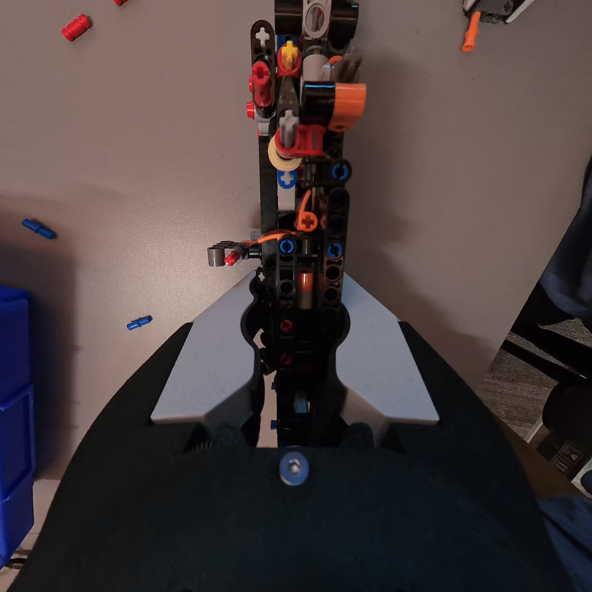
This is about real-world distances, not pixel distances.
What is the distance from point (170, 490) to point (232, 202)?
162mm

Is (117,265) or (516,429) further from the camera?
(516,429)

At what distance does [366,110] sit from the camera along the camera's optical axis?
0.163 meters

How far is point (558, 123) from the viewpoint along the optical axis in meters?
0.180

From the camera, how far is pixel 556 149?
18.6 centimetres

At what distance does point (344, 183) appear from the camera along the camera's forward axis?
0.081m

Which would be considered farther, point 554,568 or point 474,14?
point 474,14

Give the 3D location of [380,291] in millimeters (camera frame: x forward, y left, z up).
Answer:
(206, -70, 4)

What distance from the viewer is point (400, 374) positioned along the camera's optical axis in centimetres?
7.3

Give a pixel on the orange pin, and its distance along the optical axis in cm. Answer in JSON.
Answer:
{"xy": [468, 32], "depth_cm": 15.2}

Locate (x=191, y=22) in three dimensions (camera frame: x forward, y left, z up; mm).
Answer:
(139, 59, 153)

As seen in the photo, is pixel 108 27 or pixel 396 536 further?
pixel 108 27

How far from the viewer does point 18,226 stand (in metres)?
0.160

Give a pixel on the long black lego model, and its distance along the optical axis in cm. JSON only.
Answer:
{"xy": [304, 198], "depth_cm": 9.0}

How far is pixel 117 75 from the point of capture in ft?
0.468

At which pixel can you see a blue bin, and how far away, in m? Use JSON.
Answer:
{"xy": [13, 400], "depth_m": 0.152}

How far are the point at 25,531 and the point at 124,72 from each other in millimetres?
332

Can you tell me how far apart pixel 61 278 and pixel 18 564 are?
0.321m

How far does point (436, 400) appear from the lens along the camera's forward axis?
0.216 ft

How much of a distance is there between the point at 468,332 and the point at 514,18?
0.219 metres
